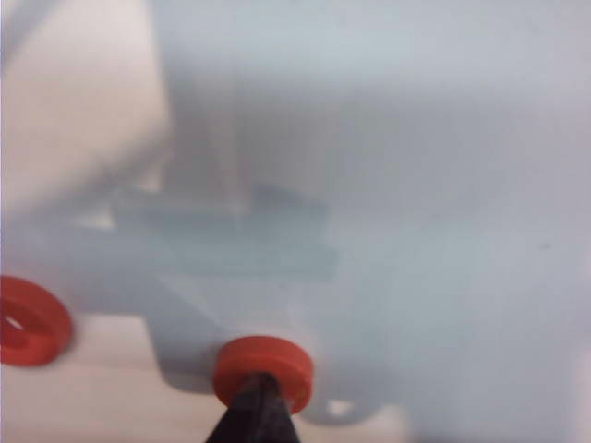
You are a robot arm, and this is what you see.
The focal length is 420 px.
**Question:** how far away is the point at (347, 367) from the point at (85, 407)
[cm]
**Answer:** approx. 7.3 centimeters

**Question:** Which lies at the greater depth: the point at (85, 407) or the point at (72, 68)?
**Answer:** the point at (85, 407)

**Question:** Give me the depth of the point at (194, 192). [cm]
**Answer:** approx. 7.5 centimeters

